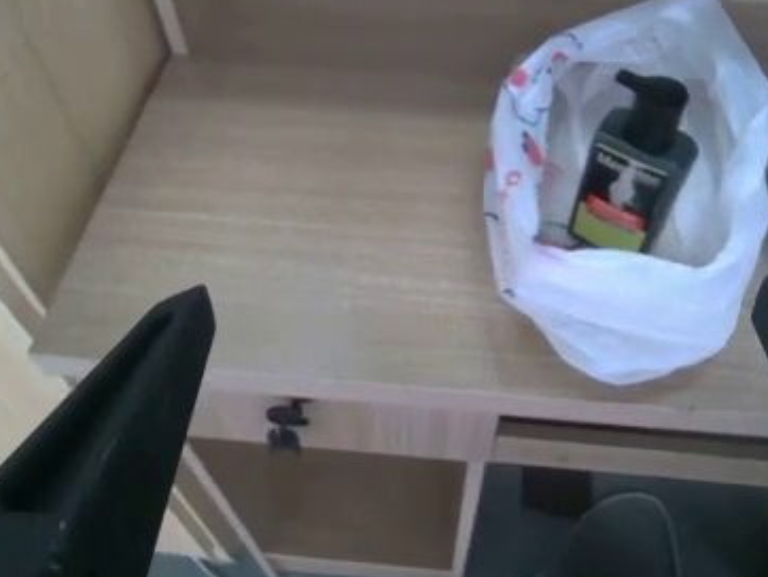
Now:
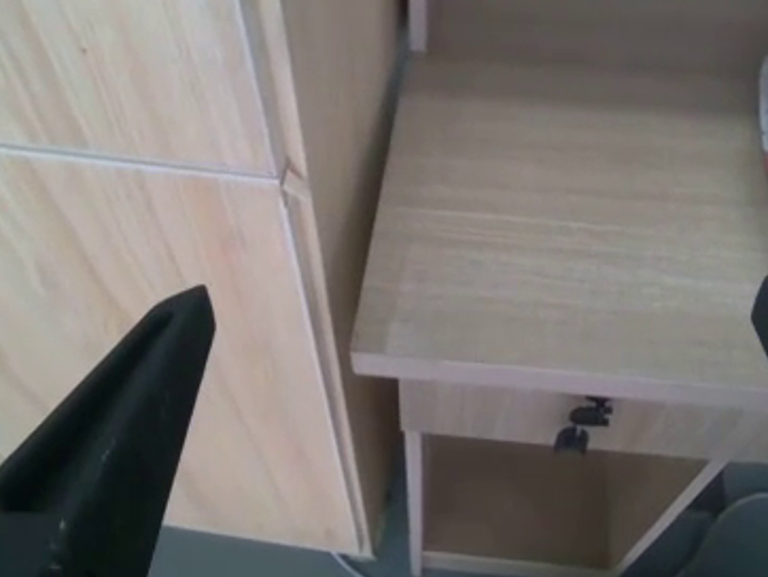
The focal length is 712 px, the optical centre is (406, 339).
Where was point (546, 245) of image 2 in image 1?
[251, 244]
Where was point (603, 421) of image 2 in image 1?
[302, 420]
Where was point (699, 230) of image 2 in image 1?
[411, 228]
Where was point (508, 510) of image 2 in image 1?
[357, 511]
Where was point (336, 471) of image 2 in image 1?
hidden
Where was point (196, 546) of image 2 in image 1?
hidden
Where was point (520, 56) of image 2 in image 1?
[282, 57]
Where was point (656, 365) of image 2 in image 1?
[328, 363]
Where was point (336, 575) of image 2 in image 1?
out of view
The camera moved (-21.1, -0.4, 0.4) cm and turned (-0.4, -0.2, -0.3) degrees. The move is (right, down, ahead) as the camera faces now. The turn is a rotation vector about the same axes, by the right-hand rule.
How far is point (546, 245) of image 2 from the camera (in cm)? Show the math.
Match in image 1: (251, 244)
Lens distortion: small
Corrected for the turn = (251, 244) rotated by (0.4, 0.2, 0.3) degrees = (254, 238)
Parallax in x = 254 - 546 = -292 px
Pixels from centre = 254 - 406 = -152 px
Depth = (focal length * move right - pixels from centre * move ahead) / parallax = (712 * (-21.1) - (-152) * 0.4) / (-292) = (-15023.2 - (-60.8)) / (-292) = -14962.4 / (-292) = 51.2 cm
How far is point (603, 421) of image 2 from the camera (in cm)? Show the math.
Match in image 1: (302, 420)
Lens distortion: small
Corrected for the turn = (302, 420) rotated by (0.4, 0.2, 0.3) degrees = (304, 414)
Parallax in x = 304 - 603 = -299 px
Pixels from centre = 304 - 406 = -102 px
Depth = (focal length * move right - pixels from centre * move ahead) / parallax = (712 * (-21.1) - (-102) * 0.4) / (-299) = (-15023.2 - (-40.8)) / (-299) = -14982.4 / (-299) = 50.1 cm
